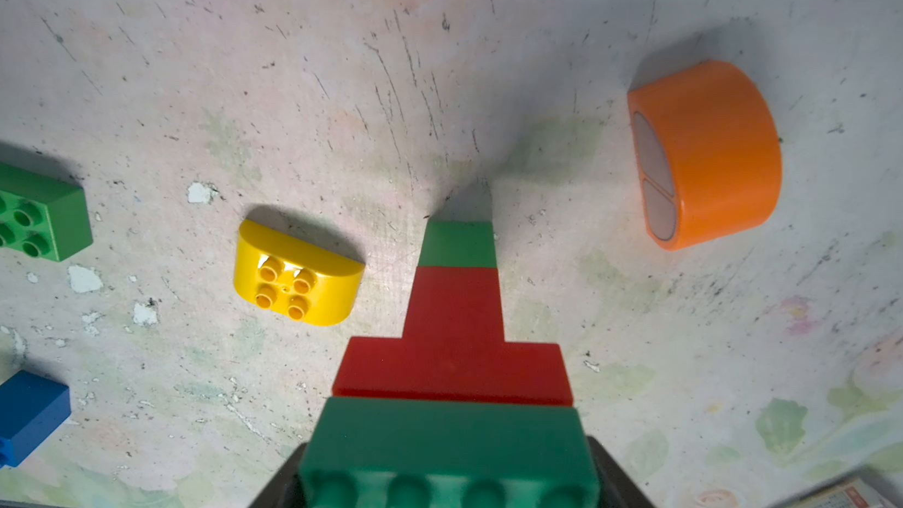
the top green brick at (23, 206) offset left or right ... left: 192 mm
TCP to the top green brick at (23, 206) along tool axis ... 95 mm
